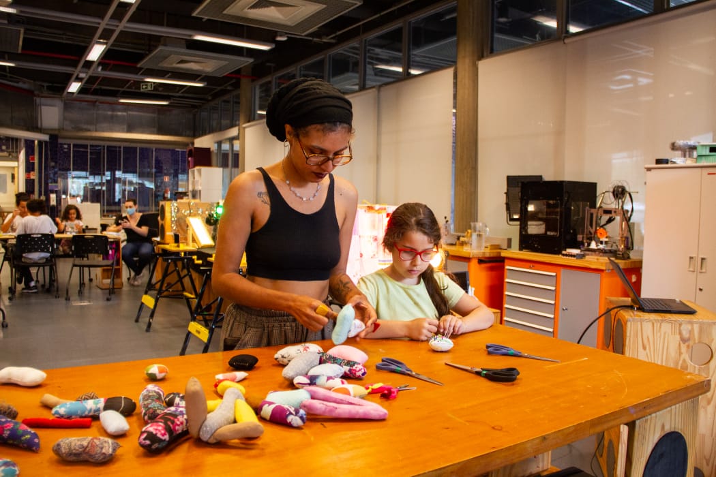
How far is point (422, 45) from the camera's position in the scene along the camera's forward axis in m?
7.66

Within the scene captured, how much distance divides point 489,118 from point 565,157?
1.14m

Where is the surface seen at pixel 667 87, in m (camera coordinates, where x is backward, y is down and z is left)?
(-4.72, -1.24, -2.54)

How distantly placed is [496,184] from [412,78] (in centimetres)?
203

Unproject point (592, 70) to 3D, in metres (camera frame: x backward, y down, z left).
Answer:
(-5.33, -1.56, -2.18)

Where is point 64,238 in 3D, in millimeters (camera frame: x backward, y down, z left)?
(-8656, -5, 4427)

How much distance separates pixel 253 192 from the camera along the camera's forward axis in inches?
67.2

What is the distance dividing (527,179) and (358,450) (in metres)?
5.17

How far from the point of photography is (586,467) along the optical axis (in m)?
2.90

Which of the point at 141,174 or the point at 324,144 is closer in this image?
the point at 324,144

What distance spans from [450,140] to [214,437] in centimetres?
622

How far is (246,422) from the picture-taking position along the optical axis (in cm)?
101

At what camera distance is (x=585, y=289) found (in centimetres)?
455

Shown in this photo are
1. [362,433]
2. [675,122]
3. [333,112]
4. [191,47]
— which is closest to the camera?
[362,433]

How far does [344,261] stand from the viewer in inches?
76.4

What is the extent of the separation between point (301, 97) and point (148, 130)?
629 inches

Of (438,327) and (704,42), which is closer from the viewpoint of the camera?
(438,327)

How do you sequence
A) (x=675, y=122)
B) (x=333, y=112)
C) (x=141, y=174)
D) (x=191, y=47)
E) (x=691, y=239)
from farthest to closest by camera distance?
(x=141, y=174), (x=191, y=47), (x=675, y=122), (x=691, y=239), (x=333, y=112)

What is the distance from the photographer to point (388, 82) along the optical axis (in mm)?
8008

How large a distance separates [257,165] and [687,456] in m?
10.5

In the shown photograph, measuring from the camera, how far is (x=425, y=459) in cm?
97

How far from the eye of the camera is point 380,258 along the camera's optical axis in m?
3.65

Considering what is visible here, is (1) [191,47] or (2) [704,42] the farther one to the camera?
(1) [191,47]
